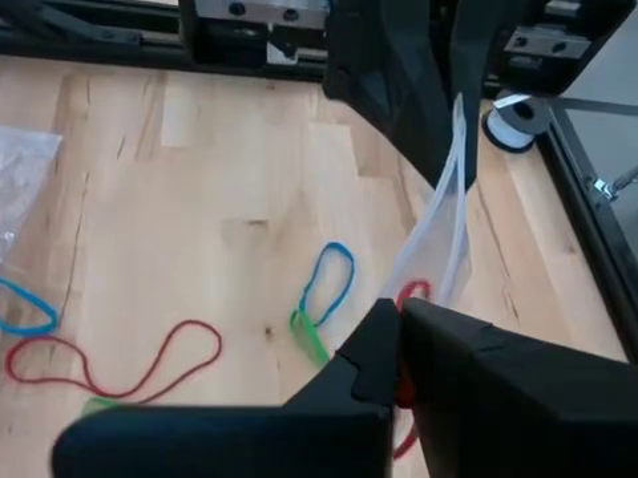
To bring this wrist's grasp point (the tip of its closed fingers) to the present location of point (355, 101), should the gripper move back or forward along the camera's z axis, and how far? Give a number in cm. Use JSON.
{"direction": "forward", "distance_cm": 7.5}

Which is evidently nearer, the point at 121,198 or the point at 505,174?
the point at 121,198

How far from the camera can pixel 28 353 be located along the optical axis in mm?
293

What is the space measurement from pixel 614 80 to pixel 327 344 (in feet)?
7.489

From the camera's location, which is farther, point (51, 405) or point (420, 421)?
point (51, 405)

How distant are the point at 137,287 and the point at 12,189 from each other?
0.127 metres

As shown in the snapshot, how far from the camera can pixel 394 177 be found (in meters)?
0.422

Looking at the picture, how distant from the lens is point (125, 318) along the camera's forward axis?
1.031 ft

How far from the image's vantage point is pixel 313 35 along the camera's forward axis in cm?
18.0

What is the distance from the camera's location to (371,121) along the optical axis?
0.581ft

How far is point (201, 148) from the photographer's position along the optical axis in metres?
0.397

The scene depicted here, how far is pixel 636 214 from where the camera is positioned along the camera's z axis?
148.8 centimetres

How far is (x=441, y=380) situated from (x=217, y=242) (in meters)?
0.304

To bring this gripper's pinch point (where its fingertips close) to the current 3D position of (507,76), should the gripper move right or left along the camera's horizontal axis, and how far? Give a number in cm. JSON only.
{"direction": "right", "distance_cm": 7.7}

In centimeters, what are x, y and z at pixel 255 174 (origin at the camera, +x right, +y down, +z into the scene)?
(-5.6, -5.8, 39.4)

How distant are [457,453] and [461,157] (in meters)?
0.097

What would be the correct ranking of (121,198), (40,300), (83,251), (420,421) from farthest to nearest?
1. (121,198)
2. (83,251)
3. (40,300)
4. (420,421)

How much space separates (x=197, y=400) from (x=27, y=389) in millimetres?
103

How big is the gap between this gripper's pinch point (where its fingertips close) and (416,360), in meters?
0.025

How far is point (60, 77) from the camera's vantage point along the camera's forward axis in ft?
1.336

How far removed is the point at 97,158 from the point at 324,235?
20.0cm

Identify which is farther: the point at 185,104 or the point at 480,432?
the point at 185,104

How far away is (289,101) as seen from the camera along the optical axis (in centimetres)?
44.6

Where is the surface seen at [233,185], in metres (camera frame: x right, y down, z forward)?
(-0.074, -0.047, 0.384)

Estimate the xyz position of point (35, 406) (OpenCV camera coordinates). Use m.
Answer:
(-0.176, 0.105, 0.279)

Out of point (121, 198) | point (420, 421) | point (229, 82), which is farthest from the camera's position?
point (229, 82)

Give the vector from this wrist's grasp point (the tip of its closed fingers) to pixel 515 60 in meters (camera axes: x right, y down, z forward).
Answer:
(0.077, -0.107, 0.095)
